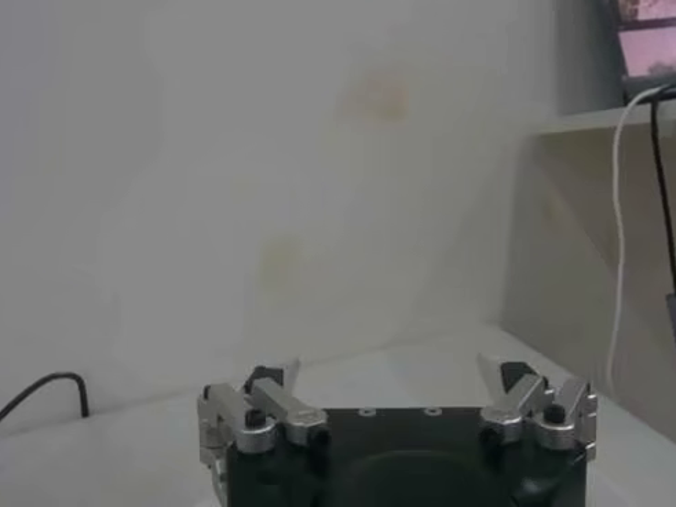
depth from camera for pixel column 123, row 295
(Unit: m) 0.533
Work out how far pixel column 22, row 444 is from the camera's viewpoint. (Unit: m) 0.508
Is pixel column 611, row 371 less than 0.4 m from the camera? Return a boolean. False
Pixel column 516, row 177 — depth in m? 0.607
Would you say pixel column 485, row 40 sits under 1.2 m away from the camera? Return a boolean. True
